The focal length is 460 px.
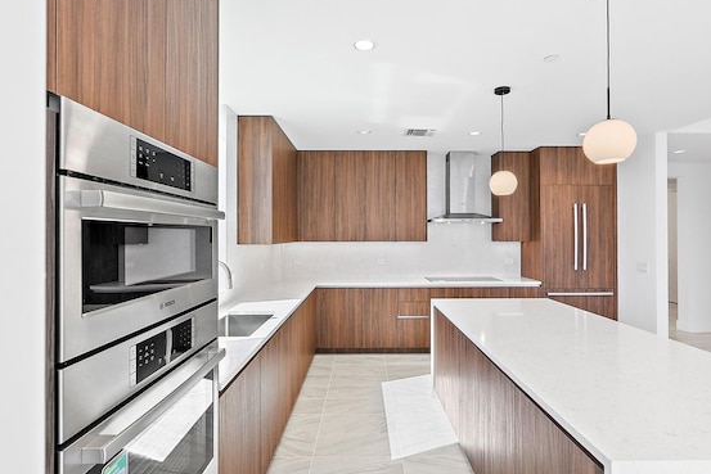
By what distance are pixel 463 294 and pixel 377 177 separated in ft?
5.62

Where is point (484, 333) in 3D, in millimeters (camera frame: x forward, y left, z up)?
(2321, -648, -485)

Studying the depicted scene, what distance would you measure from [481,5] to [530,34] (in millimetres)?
453

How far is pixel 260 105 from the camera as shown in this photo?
374 centimetres

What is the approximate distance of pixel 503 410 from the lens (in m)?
1.86

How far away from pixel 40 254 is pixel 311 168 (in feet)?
16.8

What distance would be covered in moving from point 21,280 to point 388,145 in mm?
5036

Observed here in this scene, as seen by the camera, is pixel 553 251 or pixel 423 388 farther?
pixel 553 251

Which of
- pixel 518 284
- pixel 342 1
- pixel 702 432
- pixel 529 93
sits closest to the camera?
pixel 702 432

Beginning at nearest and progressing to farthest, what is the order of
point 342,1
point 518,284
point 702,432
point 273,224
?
point 702,432 < point 342,1 < point 273,224 < point 518,284

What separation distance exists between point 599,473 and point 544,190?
4691mm

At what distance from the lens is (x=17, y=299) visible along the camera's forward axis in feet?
1.54

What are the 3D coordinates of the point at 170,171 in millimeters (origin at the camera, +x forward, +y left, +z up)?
(1052, 414, 147)

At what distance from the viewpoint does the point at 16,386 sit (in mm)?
461

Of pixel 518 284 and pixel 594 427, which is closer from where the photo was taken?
pixel 594 427

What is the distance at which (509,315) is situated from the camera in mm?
2831

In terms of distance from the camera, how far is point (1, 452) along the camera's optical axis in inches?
17.1

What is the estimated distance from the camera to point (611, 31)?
2373 millimetres

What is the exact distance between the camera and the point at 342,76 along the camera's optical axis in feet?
9.94

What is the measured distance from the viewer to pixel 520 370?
1663 mm

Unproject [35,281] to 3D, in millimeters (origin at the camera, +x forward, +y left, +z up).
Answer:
(509, 344, -48)

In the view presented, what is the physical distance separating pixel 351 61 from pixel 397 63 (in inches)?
11.1

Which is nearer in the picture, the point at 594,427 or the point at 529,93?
the point at 594,427
